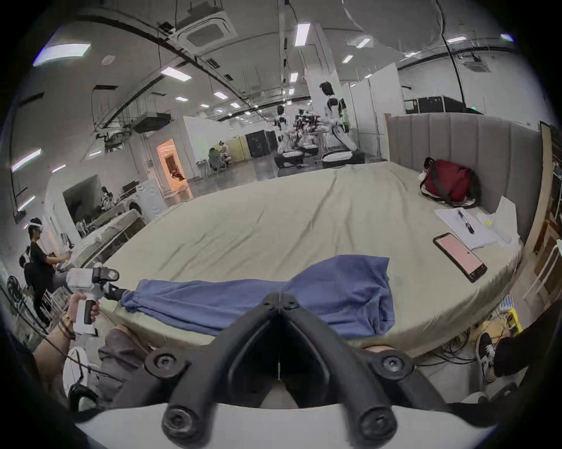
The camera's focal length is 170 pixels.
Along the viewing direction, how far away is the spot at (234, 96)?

~648.9 centimetres

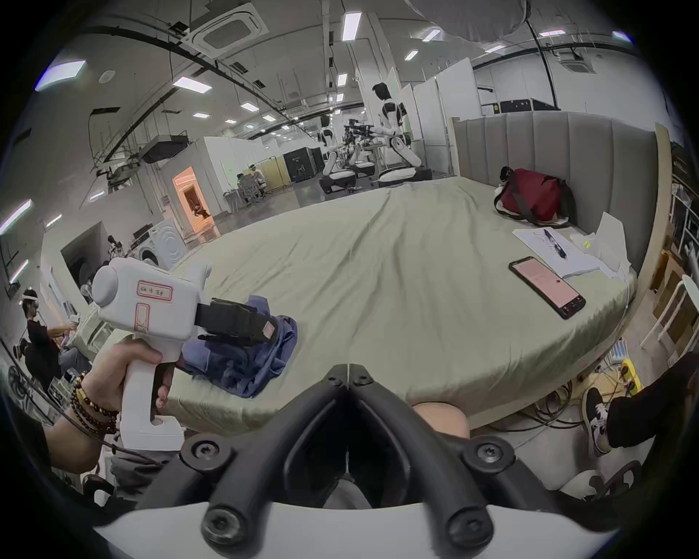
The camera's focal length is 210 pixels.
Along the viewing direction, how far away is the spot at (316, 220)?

~85.9 centimetres

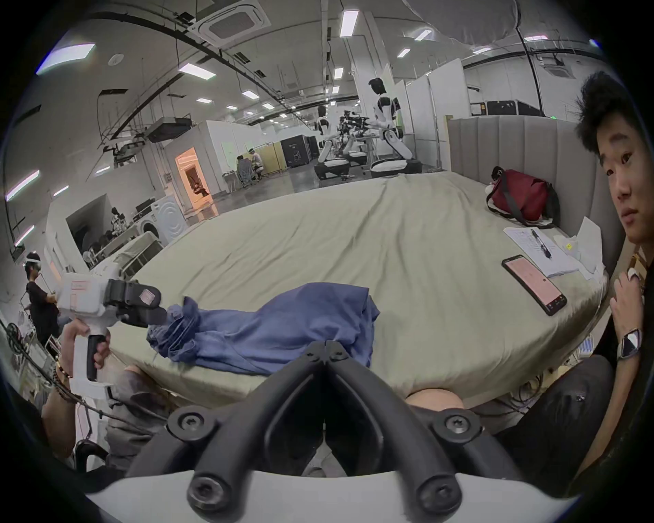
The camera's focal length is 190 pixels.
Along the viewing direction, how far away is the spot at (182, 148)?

~522.9 centimetres

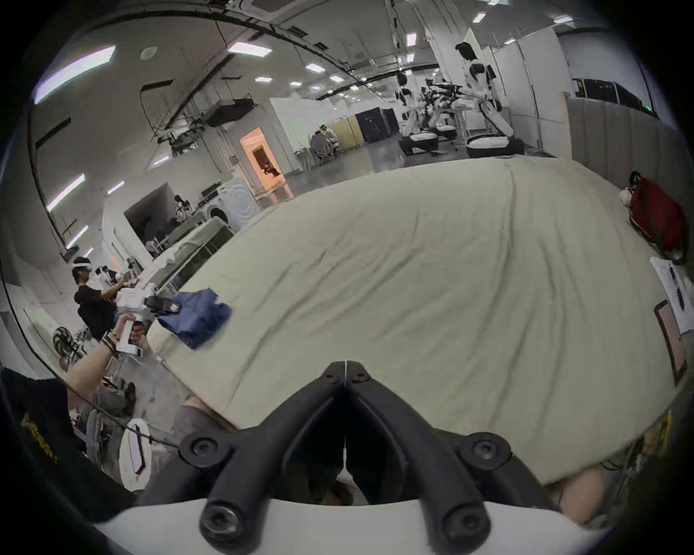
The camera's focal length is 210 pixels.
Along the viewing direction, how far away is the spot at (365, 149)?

~581.0 centimetres

